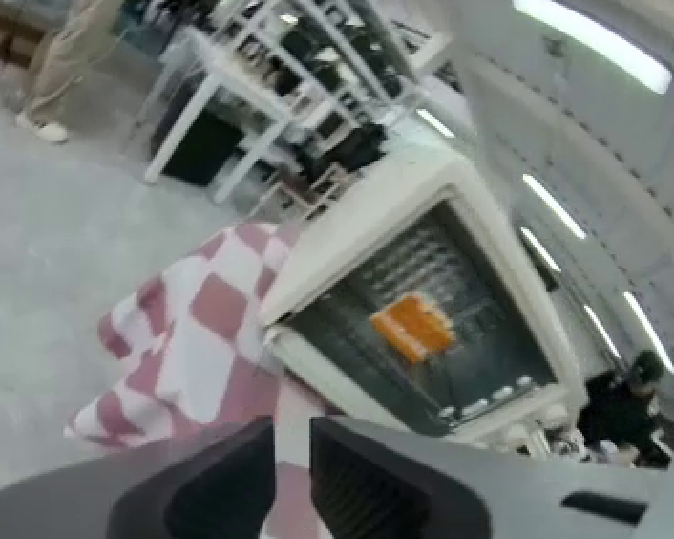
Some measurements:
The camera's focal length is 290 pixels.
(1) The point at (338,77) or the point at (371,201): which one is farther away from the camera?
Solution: the point at (338,77)
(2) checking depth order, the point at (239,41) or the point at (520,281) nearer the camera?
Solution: the point at (520,281)
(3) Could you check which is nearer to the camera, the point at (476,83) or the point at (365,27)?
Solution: the point at (365,27)
